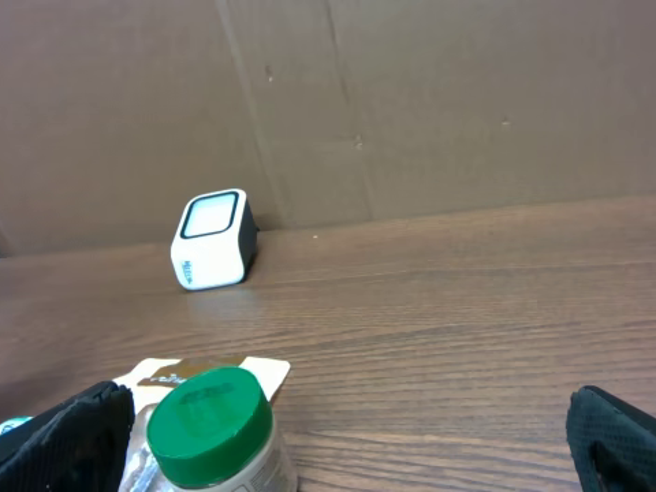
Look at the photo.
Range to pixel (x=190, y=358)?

about 0.453 m

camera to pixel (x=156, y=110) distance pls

about 0.680 m

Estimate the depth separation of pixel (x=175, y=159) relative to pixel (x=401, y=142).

about 0.113 m

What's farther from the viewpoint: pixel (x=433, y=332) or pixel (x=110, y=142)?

pixel (x=110, y=142)

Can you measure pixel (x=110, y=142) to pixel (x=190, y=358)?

about 0.447 m

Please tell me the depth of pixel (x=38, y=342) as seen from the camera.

about 0.562 m

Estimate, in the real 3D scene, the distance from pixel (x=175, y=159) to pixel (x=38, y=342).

about 0.317 m

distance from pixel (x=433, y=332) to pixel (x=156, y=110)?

about 0.533 m

